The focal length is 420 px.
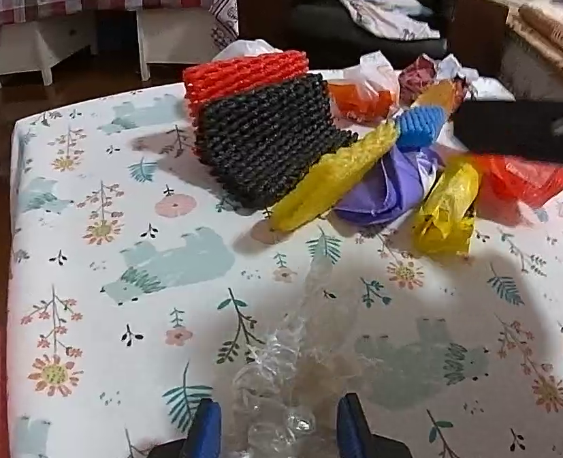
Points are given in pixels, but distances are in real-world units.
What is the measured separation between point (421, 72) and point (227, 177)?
0.246 metres

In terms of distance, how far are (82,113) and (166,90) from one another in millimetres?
72

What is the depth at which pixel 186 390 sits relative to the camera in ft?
0.499

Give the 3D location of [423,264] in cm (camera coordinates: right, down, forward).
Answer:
(7.7, 1.8, 21.8)

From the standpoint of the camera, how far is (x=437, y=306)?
0.642 ft

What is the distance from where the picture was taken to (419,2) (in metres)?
1.510

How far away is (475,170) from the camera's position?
25.1 cm

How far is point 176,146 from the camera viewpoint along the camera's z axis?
0.287 metres

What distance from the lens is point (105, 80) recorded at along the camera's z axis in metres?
1.686

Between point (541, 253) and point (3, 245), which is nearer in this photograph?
point (541, 253)

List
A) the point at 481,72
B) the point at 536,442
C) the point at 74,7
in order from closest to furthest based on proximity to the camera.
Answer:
the point at 536,442
the point at 481,72
the point at 74,7

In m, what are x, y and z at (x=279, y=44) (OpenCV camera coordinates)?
(-0.006, -0.655, 1.385)

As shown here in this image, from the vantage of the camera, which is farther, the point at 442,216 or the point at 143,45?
the point at 143,45

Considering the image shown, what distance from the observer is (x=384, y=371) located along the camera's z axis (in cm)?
16.5

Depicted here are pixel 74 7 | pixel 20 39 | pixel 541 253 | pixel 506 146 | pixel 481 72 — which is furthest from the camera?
pixel 20 39

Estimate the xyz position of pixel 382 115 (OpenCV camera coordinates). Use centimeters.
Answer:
(8.0, -9.4, 32.6)

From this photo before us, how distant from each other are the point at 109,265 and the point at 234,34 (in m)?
1.391

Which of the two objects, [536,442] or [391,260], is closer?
[536,442]

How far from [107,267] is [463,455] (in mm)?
184

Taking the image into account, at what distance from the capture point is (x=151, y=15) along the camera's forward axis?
57.24 inches

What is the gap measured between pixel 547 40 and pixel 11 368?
1434 mm

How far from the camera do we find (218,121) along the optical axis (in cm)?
24.7

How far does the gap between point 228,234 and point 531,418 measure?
0.580 feet
